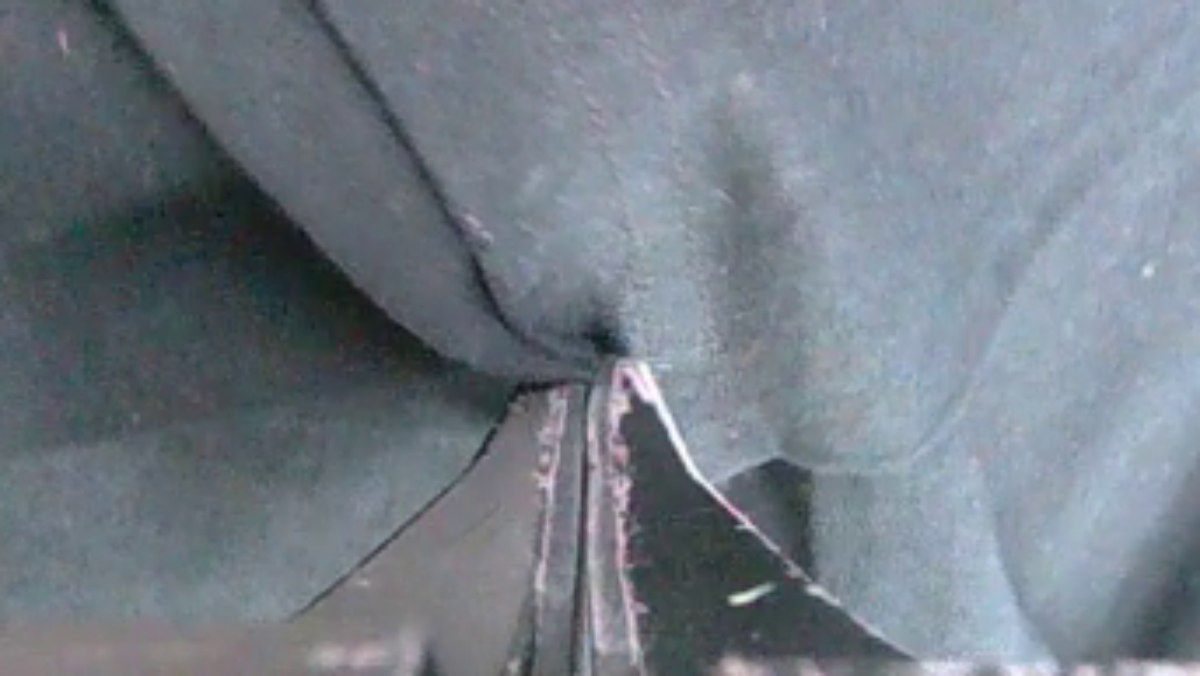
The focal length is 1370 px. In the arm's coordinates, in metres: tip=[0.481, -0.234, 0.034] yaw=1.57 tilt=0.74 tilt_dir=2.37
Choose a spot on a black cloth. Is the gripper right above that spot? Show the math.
Black cloth: pixel (593, 323)
Going straight down, the gripper lands at: (557, 373)
Offset right in the image ~ 0.001 m
Offset up in the image ~ 0.008 m
Image right, in the arm's axes = (cos(yaw), sin(yaw)) = (cos(1.57), sin(1.57)) = (0.001, 1.000)
Image up, in the arm's axes = (-sin(yaw), cos(yaw)) = (-1.000, 0.001)
Move = offset right * image right + offset up * image up = 0.001 * (0.001, 1.000) + 0.008 * (-1.000, 0.001) = (-0.008, 0.001) m
New position = tip + move = (0.481, -0.234) + (-0.008, 0.001) = (0.473, -0.233) m
Distance to move = sqrt((-0.008)**2 + 0.001**2) = 0.008 m
Lined up (within 0.02 m)? 0.008 < 0.02, so yes
